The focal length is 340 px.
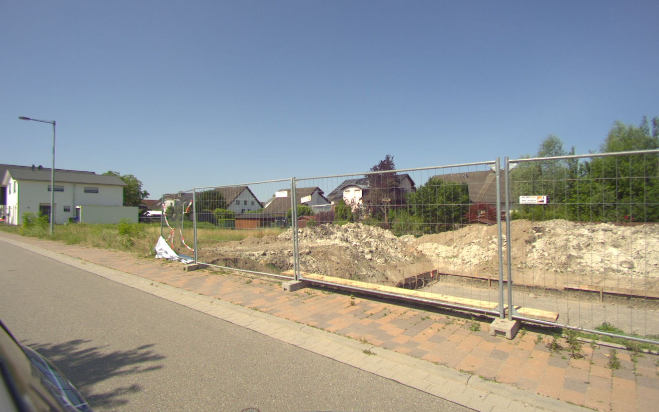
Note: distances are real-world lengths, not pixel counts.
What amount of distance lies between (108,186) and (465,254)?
48.5 m

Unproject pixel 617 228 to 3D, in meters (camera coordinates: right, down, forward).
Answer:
(17.38, 1.36, 20.33)

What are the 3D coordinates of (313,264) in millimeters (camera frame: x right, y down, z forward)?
(-438, 2387, 14115)

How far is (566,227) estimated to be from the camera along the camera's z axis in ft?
73.2

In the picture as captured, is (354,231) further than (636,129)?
No

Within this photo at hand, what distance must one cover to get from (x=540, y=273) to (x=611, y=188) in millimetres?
12696

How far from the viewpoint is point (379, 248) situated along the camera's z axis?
21.9 metres

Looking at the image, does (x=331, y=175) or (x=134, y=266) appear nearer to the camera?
(x=331, y=175)

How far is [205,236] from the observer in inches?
1316

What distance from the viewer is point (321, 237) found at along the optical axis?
20.4 m

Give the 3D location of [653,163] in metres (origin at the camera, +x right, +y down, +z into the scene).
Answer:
(23.91, -2.94, 24.87)

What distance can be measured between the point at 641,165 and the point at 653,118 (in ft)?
13.4

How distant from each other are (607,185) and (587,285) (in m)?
13.2

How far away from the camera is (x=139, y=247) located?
1249cm

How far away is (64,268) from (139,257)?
200 cm

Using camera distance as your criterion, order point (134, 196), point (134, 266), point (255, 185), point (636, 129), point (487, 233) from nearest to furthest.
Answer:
1. point (255, 185)
2. point (134, 266)
3. point (487, 233)
4. point (636, 129)
5. point (134, 196)

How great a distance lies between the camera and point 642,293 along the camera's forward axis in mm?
16051

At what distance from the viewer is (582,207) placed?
1054 inches

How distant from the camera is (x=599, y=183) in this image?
1012 inches

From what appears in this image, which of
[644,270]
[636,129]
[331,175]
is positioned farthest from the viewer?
[636,129]

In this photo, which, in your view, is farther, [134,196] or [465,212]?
[134,196]

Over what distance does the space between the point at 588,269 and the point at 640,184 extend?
1204 cm

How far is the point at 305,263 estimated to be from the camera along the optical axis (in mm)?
13963
